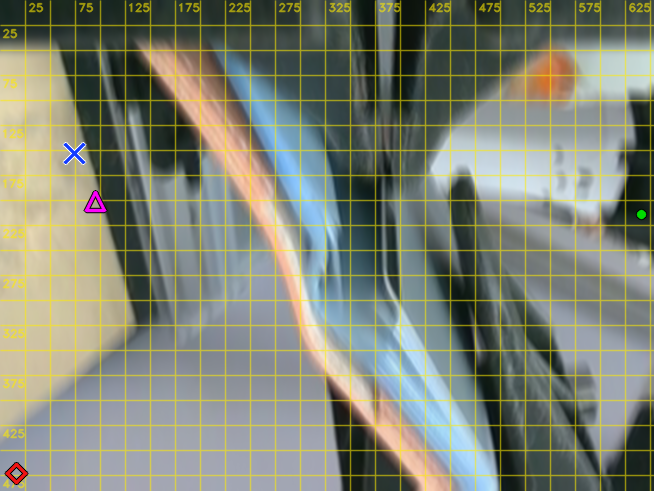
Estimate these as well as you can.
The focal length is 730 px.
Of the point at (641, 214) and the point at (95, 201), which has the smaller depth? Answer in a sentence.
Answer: In the depth comparison of the point at (641, 214) and the point at (95, 201), the closer one is the point at (641, 214).
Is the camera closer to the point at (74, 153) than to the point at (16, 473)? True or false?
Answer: True
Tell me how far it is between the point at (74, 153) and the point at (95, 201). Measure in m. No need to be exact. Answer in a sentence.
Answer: The estimated distance from the point at (95, 201) to the point at (74, 153) is 0.05 m.
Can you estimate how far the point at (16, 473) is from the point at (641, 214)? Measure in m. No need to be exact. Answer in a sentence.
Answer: The distance from the point at (641, 214) to the point at (16, 473) is 0.52 m.
